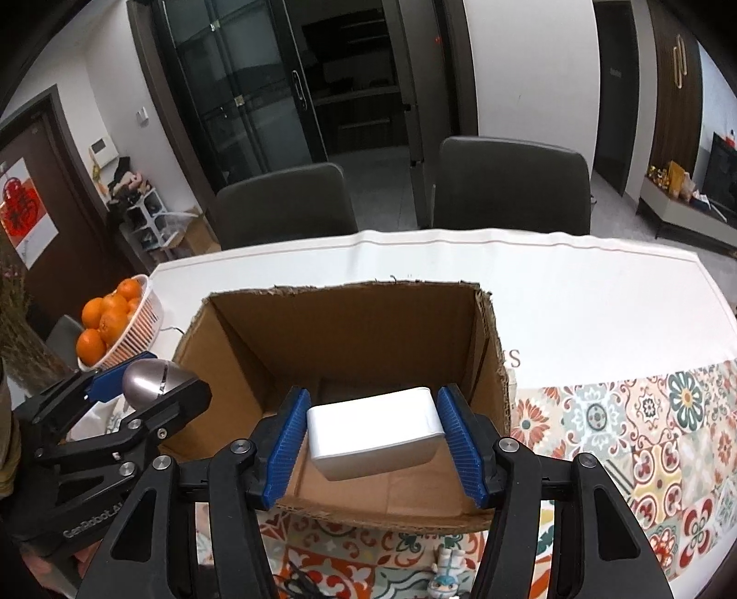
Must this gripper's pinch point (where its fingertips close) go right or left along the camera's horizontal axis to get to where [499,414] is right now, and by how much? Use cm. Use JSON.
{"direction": "right", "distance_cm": 6.2}

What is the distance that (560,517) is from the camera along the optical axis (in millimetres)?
55

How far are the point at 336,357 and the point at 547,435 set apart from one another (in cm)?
22.6

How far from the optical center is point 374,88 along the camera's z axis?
7.157 ft

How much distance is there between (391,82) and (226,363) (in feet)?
10.519

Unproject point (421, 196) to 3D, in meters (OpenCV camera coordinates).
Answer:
(0.280, -0.696, 1.509)

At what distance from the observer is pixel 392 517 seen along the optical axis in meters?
0.198

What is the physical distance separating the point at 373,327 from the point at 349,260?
0.263 meters

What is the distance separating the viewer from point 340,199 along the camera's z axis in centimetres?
52.0

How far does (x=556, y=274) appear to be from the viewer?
358 mm

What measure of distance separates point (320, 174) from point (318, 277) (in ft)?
0.745

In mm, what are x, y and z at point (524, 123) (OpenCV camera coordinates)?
(629, -804, 845)

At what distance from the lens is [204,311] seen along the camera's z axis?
0.691 feet

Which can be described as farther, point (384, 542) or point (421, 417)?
point (384, 542)

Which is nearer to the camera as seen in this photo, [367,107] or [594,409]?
[594,409]

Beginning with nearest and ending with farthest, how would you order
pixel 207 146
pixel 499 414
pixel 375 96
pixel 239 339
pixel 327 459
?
pixel 327 459
pixel 499 414
pixel 239 339
pixel 207 146
pixel 375 96

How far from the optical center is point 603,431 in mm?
209

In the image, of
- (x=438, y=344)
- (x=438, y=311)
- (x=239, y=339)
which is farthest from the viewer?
(x=239, y=339)

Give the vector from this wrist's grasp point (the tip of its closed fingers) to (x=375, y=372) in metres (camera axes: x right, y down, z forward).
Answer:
(0.001, 0.017, 0.139)

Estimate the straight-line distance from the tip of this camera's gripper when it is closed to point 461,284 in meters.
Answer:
0.093

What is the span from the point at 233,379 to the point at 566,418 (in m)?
0.339

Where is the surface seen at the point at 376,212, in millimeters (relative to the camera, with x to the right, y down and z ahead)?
(23, -738, 1899)

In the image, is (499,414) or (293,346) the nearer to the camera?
(499,414)

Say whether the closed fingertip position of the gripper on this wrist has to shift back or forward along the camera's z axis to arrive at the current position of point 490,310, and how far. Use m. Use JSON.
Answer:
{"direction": "forward", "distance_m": 0.031}

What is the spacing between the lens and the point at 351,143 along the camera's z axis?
2706 mm

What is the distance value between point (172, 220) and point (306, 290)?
1717mm

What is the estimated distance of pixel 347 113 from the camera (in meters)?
2.443
